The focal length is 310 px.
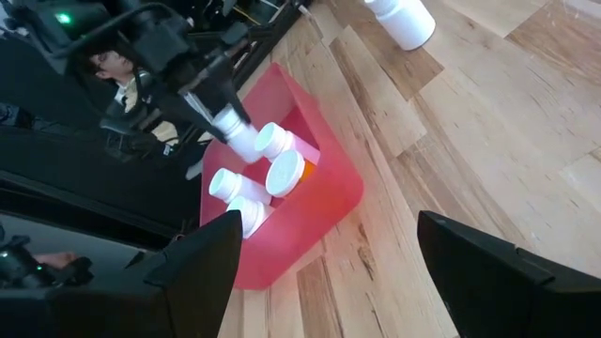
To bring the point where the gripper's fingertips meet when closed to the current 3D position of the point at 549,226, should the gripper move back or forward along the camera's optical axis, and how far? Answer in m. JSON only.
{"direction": "forward", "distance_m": 0.056}

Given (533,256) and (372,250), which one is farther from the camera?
(372,250)

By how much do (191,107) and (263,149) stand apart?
0.381 ft

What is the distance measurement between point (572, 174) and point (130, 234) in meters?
3.205

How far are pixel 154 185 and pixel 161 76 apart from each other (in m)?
2.593

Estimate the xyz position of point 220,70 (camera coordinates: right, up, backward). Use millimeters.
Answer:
(-100, 116, -357)

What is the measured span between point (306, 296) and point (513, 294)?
234 millimetres

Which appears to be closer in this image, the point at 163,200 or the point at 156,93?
the point at 156,93

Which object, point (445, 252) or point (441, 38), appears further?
point (441, 38)

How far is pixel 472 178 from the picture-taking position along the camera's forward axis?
0.210m

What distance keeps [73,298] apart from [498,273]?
0.080m

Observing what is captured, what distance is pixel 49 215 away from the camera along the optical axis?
7.795ft

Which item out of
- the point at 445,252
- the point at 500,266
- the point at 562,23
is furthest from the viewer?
the point at 562,23

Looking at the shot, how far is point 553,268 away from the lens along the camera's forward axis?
0.214 ft

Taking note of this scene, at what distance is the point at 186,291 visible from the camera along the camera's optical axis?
64 mm

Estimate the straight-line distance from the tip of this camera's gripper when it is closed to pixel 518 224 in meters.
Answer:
0.134

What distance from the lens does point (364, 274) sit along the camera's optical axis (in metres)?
0.241

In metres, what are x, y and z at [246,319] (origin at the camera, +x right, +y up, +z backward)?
(-0.064, -0.163, -0.328)

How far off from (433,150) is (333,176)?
8.3cm

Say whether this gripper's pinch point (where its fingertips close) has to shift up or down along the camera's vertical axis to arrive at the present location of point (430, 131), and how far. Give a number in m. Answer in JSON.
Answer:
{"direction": "up", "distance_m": 0.050}

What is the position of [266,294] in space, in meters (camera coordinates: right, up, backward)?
(-0.041, -0.133, -0.322)

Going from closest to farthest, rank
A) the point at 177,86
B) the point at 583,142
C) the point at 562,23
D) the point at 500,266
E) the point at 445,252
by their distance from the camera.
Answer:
1. the point at 500,266
2. the point at 445,252
3. the point at 583,142
4. the point at 562,23
5. the point at 177,86

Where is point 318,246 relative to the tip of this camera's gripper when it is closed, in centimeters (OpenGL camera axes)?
(0.3, -5.6, -18.5)

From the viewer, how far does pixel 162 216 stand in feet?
8.961

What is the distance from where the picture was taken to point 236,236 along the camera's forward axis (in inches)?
3.78

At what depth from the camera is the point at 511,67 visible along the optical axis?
0.226m

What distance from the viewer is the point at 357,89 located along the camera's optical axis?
366 mm
